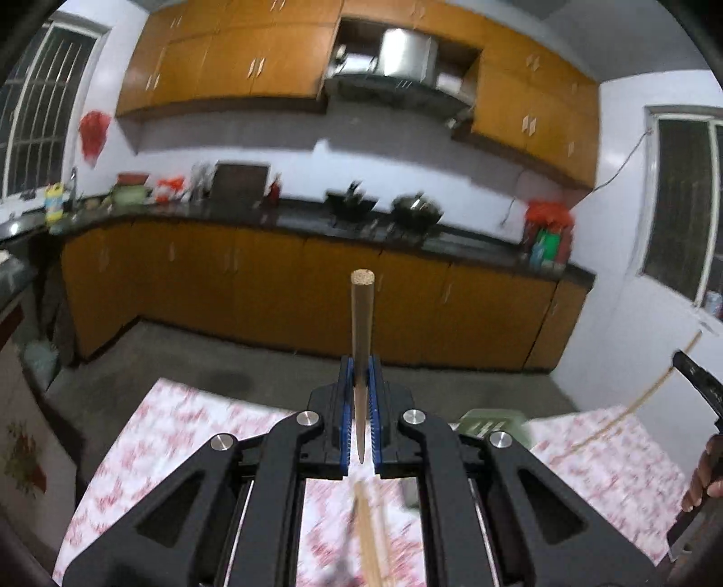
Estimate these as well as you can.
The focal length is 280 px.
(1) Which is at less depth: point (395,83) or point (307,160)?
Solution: point (395,83)
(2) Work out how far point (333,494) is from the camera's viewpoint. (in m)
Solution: about 0.30 m
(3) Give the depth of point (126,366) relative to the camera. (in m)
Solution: about 1.09 m
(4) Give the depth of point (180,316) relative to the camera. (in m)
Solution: about 1.47 m
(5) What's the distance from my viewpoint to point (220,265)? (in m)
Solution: about 1.37 m
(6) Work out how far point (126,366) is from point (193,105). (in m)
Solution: about 1.67 m
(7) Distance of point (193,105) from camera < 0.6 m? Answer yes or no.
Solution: no
